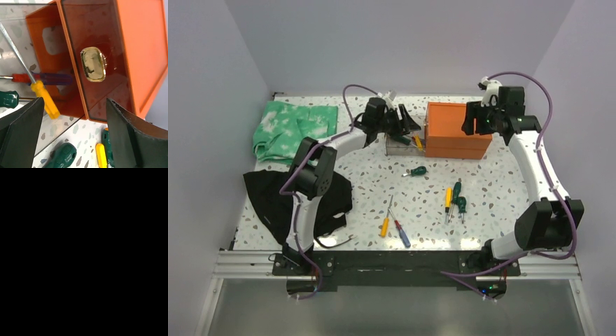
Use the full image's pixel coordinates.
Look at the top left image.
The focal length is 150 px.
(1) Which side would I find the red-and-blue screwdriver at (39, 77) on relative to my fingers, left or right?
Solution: left
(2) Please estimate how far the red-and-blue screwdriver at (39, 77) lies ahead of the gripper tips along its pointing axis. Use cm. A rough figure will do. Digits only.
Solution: 6
